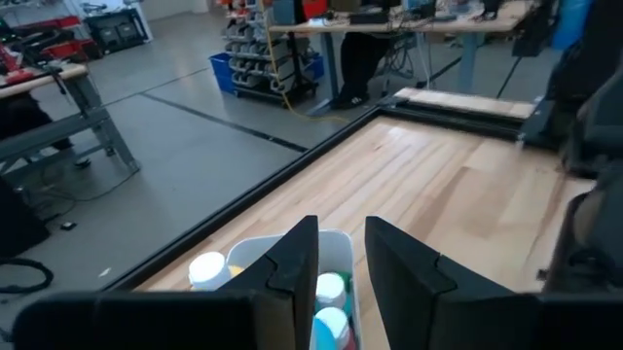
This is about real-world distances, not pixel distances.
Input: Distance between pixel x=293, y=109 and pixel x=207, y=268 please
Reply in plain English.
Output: The segment joining pixel x=293, y=109 and pixel x=207, y=268 has a length of 2.98 meters.
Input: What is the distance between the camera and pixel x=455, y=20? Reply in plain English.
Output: The camera is separated from pixel x=455, y=20 by 1.78 meters.
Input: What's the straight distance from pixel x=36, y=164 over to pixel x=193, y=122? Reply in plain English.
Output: Measured in 3D, the distance from pixel x=36, y=164 to pixel x=193, y=122 is 1.31 meters.
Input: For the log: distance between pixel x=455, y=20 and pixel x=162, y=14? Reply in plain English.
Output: The real-world distance between pixel x=455, y=20 and pixel x=162, y=14 is approximately 6.21 meters.
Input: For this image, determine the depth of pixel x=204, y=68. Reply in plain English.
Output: The depth of pixel x=204, y=68 is 4.88 meters.
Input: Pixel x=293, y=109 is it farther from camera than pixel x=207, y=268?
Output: Yes.
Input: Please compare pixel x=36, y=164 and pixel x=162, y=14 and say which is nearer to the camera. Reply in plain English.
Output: Between pixel x=36, y=164 and pixel x=162, y=14, the one more in the foreground is pixel x=36, y=164.
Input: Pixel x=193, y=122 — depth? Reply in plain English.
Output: Pixel x=193, y=122 is at a depth of 3.23 meters.
